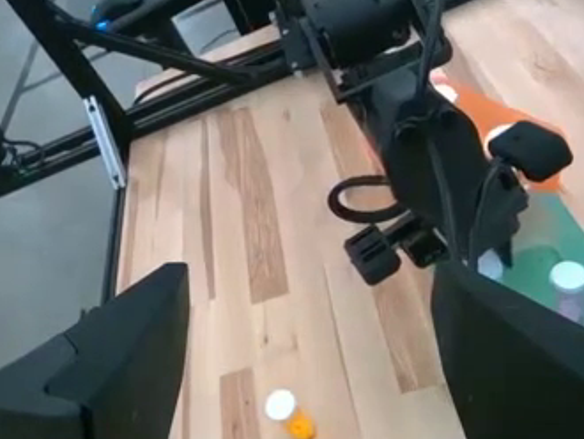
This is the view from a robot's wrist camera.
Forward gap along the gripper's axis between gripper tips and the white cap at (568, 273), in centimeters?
Along where the gripper points, the separation between its tips and the white cap at (568, 273) is 30.8 cm.

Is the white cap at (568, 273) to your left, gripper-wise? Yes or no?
No.

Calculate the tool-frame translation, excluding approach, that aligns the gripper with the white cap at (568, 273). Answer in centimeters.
To center the white cap at (568, 273) on the tool axis, the gripper moves 24.4 cm right and 16.7 cm down.

